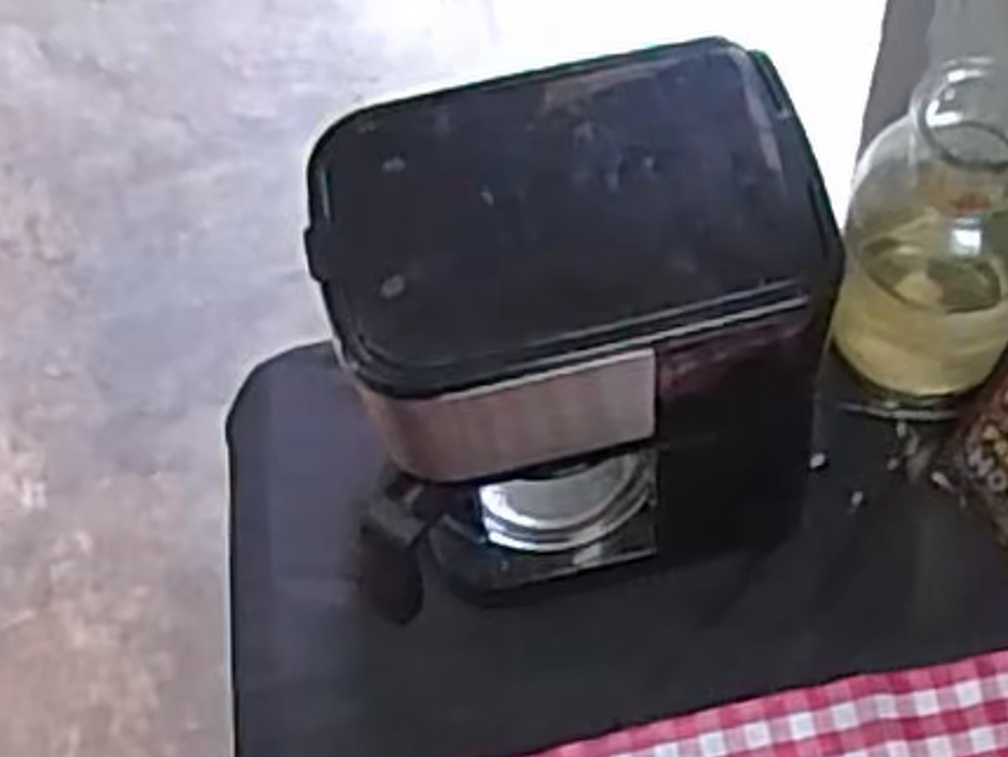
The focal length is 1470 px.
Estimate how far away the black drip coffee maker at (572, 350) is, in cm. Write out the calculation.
Edges: (337, 357), (842, 247)
Physical size: about 23.9 cm
Size in the image = sqrt((842 - 337)^2 + (357 - 247)^2) = 517 px
Depth = focal length * physical size / size in the image = 1470 * 23.9 / 517 = 68.0 cm
